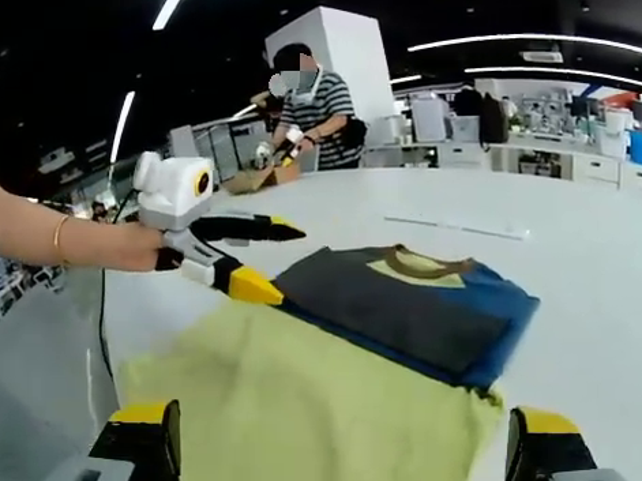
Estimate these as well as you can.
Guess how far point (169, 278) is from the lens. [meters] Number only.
0.564
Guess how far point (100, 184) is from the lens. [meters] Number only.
4.596
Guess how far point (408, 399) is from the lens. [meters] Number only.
0.194
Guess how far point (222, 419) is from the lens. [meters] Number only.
0.201
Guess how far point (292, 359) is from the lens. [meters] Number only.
0.269
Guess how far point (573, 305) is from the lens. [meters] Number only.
0.227
